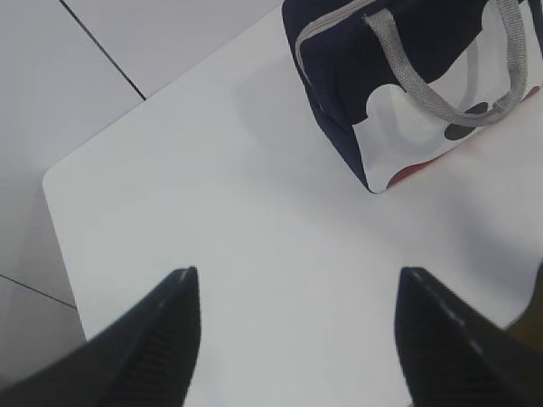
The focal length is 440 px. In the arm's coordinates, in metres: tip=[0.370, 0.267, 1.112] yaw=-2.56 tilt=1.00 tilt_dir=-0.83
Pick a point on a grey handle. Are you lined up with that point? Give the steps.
Grey handle: pixel (510, 99)
Where the gripper would land if lowered straight down: below the picture
Offset right in the picture ≈ 0.162 m
Offset up in the picture ≈ 0.292 m
Picture right, in the arm's axes = (cos(yaw), sin(yaw)) = (cos(-2.56), sin(-2.56)) = (-0.836, -0.549)
Picture up, in the arm's axes = (-sin(yaw), cos(yaw)) = (0.549, -0.836)
Move = offset right × picture right + offset up × picture up = 0.162 × (-0.836, -0.549) + 0.292 × (0.549, -0.836) = (0.025, -0.333) m
New position = tip + move = (0.370, 0.267) + (0.025, -0.333) = (0.395, -0.066) m
Distance to move = √(0.025² + (-0.333)²) = 0.334 m
Lined up (within 0.02 m)? 0.334 ≥ 0.02, so no
